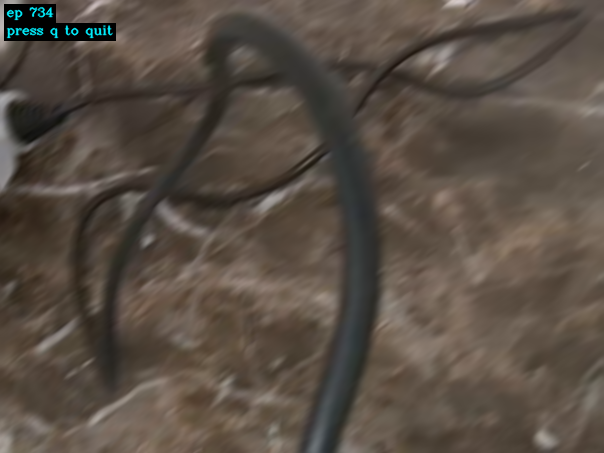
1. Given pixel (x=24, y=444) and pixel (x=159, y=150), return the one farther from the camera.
pixel (x=159, y=150)
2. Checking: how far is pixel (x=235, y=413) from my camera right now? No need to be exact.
about 26 centimeters
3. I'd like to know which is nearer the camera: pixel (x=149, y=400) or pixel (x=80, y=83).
pixel (x=149, y=400)
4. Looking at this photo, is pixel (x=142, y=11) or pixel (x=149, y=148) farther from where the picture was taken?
pixel (x=142, y=11)
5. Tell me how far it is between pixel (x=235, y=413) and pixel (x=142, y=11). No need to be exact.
about 27 centimeters
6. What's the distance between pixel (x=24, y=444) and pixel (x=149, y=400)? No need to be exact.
about 7 centimeters
